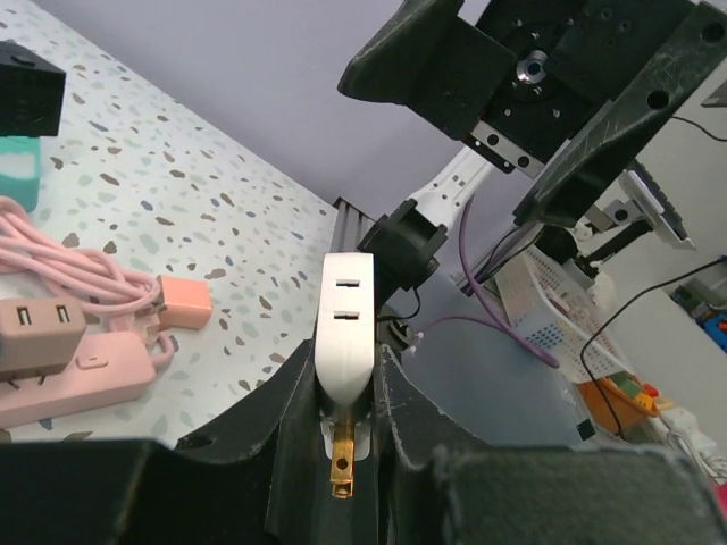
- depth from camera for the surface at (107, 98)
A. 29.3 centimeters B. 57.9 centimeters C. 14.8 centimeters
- B. 57.9 centimeters
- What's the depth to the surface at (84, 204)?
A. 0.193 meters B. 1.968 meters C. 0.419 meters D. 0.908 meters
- C. 0.419 meters
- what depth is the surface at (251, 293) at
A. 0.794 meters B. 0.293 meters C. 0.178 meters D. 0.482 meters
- D. 0.482 meters
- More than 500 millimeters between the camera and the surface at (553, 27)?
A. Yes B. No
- B. No
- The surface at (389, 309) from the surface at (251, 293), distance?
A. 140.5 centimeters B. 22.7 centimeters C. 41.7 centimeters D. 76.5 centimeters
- B. 22.7 centimeters
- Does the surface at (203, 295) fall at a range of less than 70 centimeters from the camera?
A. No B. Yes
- B. Yes
